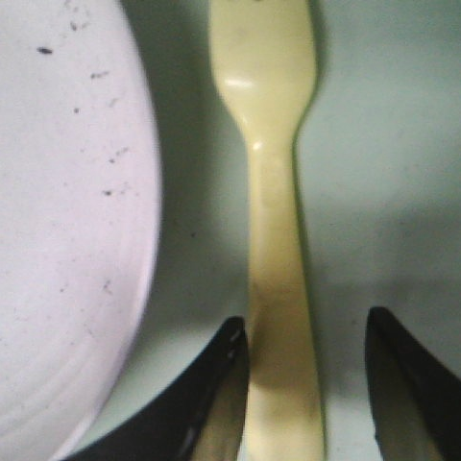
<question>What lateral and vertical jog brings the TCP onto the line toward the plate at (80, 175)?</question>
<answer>65 mm left and 36 mm up.</answer>
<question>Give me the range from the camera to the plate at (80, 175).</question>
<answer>About 132 mm.</answer>
